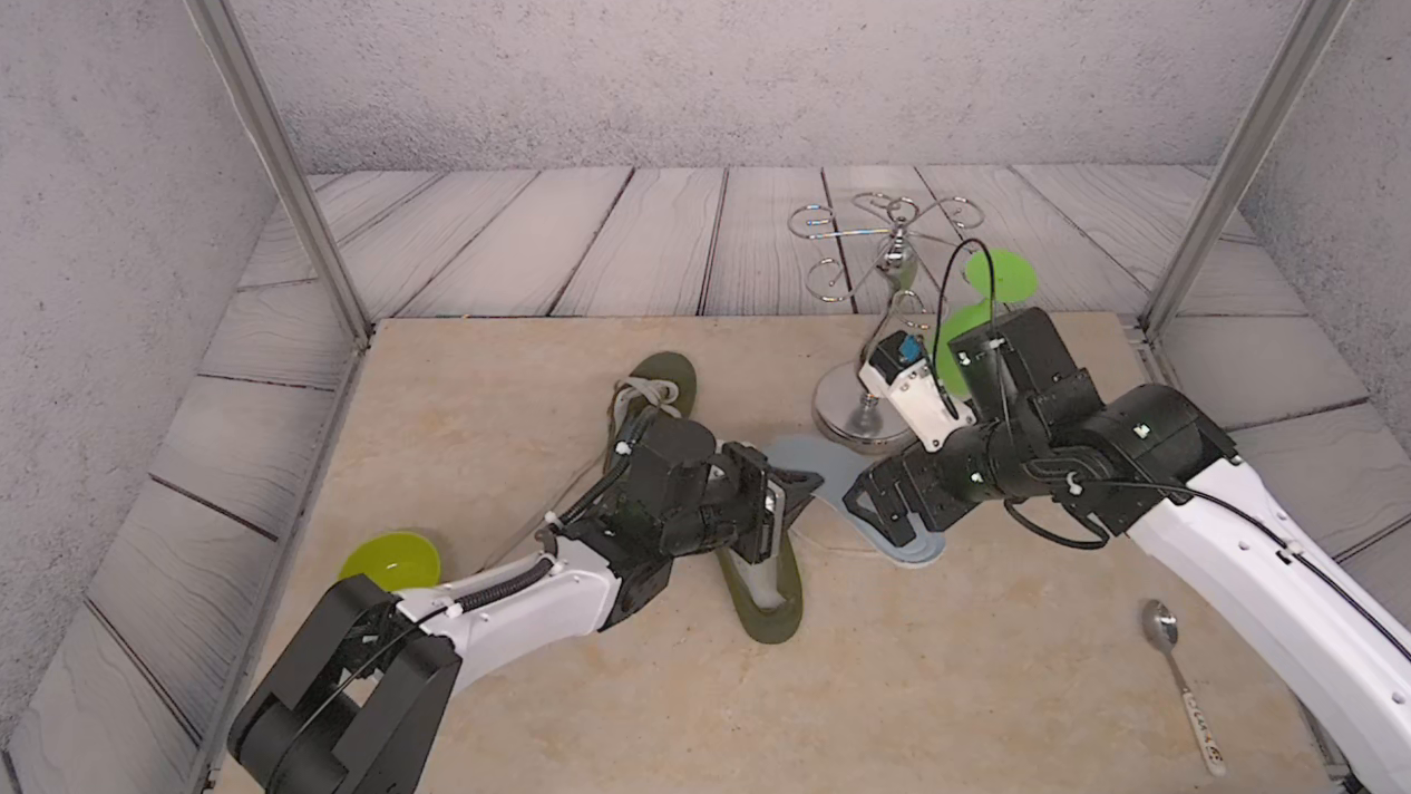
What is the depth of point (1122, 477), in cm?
47.8
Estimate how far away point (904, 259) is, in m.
0.917
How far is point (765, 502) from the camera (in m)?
0.756
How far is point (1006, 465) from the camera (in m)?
0.577
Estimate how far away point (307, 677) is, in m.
0.472
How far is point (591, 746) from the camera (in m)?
0.851
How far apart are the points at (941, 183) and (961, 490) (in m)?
0.600
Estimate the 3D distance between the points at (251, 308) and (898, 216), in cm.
76.2
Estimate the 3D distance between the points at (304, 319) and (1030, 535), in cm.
95.9
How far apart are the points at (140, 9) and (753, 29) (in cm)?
61.3
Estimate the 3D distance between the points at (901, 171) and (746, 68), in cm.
24.8
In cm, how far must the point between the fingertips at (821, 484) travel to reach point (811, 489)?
3.3
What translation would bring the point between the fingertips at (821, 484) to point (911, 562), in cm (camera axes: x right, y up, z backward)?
6.1, -5.3, 11.7
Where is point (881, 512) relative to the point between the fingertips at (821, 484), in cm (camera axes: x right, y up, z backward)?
2.0, 0.1, 19.2
